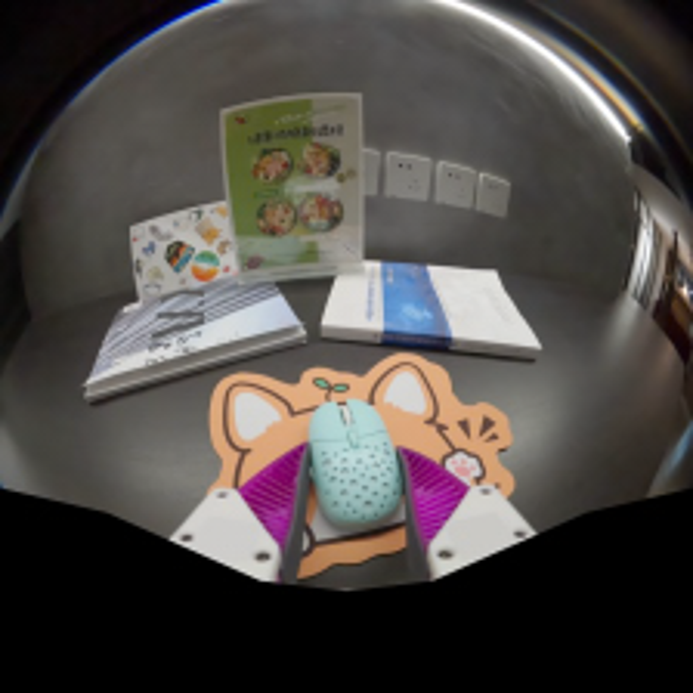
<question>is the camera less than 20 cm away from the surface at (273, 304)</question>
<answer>no</answer>
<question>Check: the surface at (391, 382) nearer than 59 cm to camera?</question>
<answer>yes</answer>
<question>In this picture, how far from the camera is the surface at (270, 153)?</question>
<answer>~31.2 cm</answer>
